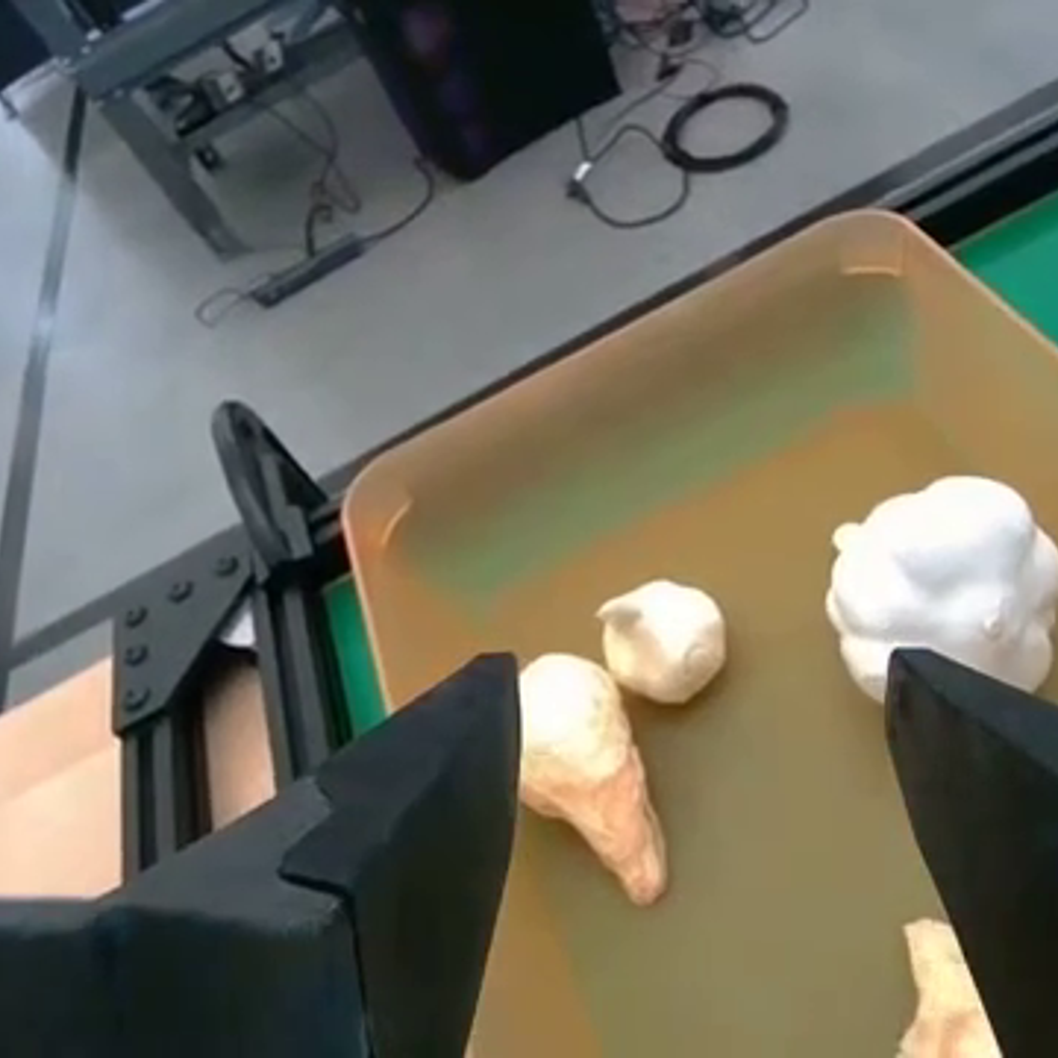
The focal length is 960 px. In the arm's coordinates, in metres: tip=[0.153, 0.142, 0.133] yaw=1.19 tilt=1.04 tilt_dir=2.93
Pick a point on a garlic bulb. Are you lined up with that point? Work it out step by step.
Garlic bulb: at (950, 568)
Where the gripper would land if it went straight down: (837, 998)
Offset right in the picture ≈ 0.042 m
Offset up in the picture ≈ 0.077 m
Picture right, in the arm's axes = (cos(yaw), sin(yaw)) = (cos(1.19), sin(1.19)) = (0.372, 0.928)
Picture up, in the arm's axes = (-sin(yaw), cos(yaw)) = (-0.928, 0.372)
Move = offset right * picture right + offset up * picture up = 0.042 * (0.372, 0.928) + 0.077 * (-0.928, 0.372) = (-0.056, 0.068) m
New position = tip + move = (0.153, 0.142) + (-0.056, 0.068) = (0.097, 0.210) m
Distance to move = sqrt((-0.056)^2 + 0.068^2) = 0.088 m
Lined up (within 0.02 m)? 0.088 >= 0.02, so no
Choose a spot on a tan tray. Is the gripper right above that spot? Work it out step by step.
Tan tray: at (841, 377)
Where the gripper would land if it went straight down: (837, 998)
Offset right in the picture ≈ 0.030 m
Offset up in the picture ≈ 0.182 m
Picture right, in the arm's axes = (cos(yaw), sin(yaw)) = (cos(1.19), sin(1.19)) = (0.372, 0.928)
Picture up, in the arm's axes = (-sin(yaw), cos(yaw)) = (-0.928, 0.372)
Move = offset right * picture right + offset up * picture up = 0.030 * (0.372, 0.928) + 0.182 * (-0.928, 0.372) = (-0.158, 0.096) m
New position = tip + move = (0.153, 0.142) + (-0.158, 0.096) = (-0.005, 0.238) m
Distance to move = sqrt((-0.158)^2 + 0.096^2) = 0.185 m
Lined up (within 0.02 m)? 0.185 >= 0.02, so no
